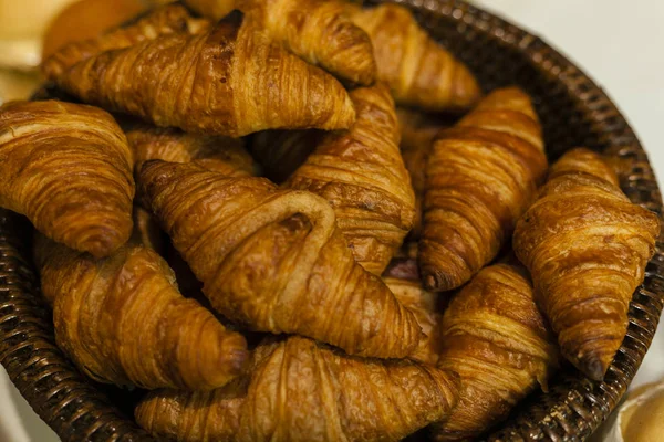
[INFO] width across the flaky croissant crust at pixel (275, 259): 6.0cm
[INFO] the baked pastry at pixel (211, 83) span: 13.2cm
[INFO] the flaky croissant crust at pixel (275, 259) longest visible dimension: 13.3cm
